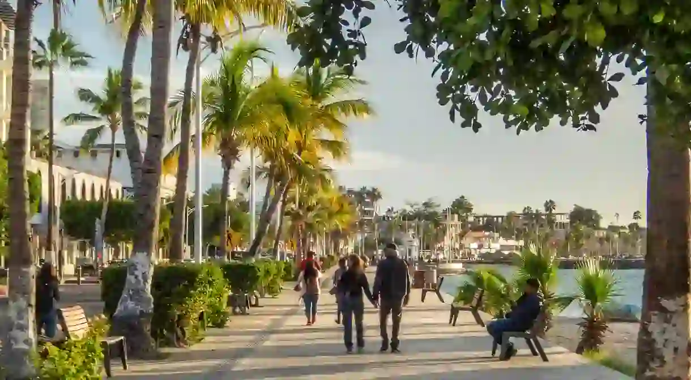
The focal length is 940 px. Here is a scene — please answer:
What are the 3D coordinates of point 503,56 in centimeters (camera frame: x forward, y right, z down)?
(457, 77, -65)

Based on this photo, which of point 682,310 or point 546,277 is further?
point 546,277

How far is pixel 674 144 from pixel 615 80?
0.65 meters

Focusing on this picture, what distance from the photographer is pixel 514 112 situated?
4.83 metres

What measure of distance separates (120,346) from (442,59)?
28.7 ft

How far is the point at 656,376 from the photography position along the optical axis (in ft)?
22.8

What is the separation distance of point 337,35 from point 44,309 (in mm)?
10527

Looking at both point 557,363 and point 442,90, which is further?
point 557,363

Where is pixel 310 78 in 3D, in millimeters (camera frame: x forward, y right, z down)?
(38000, -1409, -4515)

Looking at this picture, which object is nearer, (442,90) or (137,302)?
(442,90)

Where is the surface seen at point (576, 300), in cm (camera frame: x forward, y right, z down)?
(1809, 445, 214)

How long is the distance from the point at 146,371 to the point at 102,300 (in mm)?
2835

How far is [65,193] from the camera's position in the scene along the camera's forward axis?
70250 mm

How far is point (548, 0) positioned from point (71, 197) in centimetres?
6870

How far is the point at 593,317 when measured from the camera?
1800 cm

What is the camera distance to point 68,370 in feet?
29.1

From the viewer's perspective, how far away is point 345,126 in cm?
3878

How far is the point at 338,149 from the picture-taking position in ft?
135

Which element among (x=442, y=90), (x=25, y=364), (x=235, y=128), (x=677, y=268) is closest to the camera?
(x=442, y=90)

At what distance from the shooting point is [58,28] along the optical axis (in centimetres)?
2281

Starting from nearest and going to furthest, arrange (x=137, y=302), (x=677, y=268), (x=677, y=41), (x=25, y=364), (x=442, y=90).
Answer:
(x=677, y=41)
(x=442, y=90)
(x=677, y=268)
(x=25, y=364)
(x=137, y=302)

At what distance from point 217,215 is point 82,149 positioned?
11.8m

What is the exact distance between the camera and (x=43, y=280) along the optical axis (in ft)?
49.5
